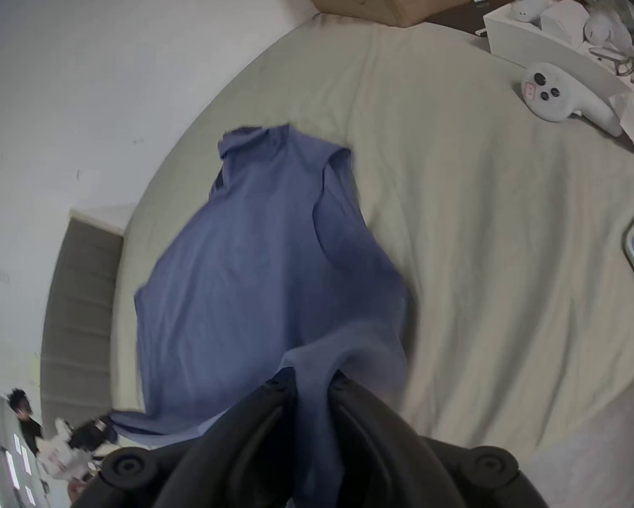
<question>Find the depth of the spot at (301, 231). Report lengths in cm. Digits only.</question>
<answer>28.4</answer>
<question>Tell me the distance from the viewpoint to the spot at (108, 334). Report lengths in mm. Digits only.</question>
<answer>798</answer>
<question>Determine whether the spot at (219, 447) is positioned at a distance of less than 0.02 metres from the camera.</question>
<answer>No.</answer>
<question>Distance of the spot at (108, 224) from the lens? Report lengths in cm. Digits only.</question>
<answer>108.1</answer>
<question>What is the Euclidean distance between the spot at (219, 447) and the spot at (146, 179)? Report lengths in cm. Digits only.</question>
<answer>134.3</answer>
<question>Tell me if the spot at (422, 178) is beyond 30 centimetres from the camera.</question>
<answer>No.</answer>
